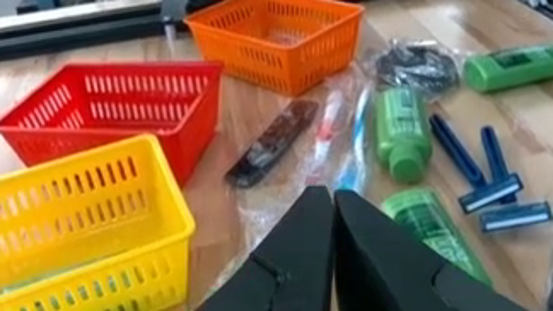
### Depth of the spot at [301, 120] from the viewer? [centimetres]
about 47.4 cm

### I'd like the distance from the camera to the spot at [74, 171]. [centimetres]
about 35.8 cm

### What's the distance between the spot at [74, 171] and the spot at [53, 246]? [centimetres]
about 5.4 cm

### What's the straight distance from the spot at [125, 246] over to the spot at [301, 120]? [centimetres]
about 18.3 cm

